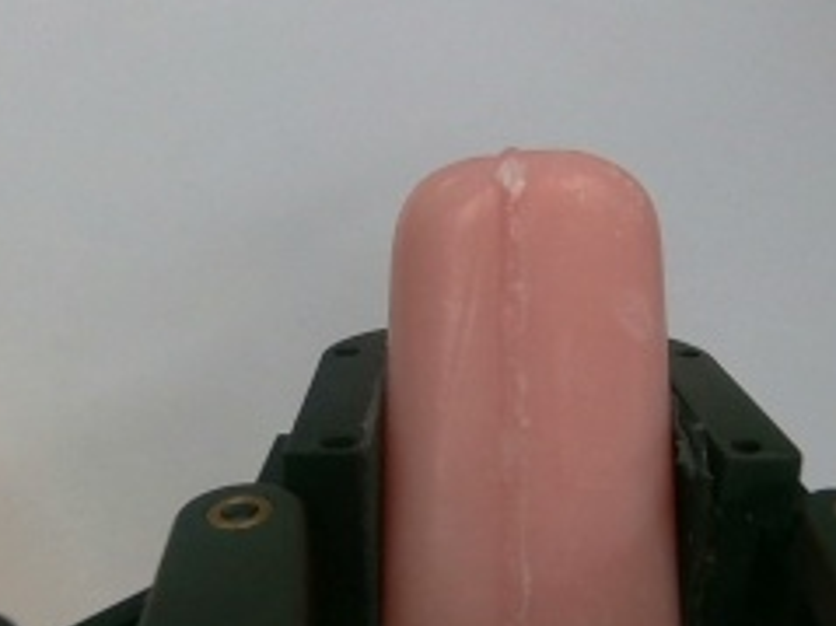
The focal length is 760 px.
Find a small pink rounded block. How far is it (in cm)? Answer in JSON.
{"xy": [529, 575], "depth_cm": 7.7}
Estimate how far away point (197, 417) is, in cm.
21.0
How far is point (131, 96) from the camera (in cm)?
25.5
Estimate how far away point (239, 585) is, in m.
0.066
